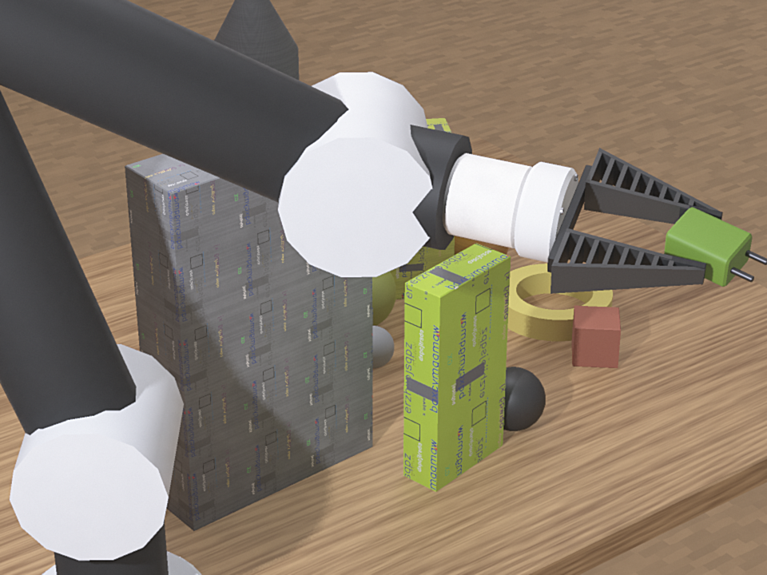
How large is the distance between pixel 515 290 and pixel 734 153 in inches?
94.93

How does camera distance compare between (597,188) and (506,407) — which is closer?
(597,188)

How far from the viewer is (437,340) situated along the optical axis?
132.4 cm

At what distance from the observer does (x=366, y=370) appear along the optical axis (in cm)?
140.9

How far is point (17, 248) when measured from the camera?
1.041 m

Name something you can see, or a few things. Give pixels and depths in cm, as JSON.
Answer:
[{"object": "box", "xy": [244, 340], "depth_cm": 130.3}, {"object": "ball", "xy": [522, 399], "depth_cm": 144.0}]

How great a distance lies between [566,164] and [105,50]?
115.42 inches

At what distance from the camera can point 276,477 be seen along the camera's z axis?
1.385 m

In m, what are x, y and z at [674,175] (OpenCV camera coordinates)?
(0.669, -0.258, 3.831)

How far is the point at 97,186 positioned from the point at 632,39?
1634 millimetres

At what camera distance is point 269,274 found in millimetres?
1293

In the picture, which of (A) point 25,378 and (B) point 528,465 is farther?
(B) point 528,465

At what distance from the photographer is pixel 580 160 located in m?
3.903

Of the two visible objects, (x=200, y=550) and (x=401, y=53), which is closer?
(x=200, y=550)

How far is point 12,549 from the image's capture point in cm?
132.7

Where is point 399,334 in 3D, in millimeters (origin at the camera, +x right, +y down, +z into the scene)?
(15, 45, 1622)

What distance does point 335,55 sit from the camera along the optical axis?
4.492m

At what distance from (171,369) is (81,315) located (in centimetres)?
21.2
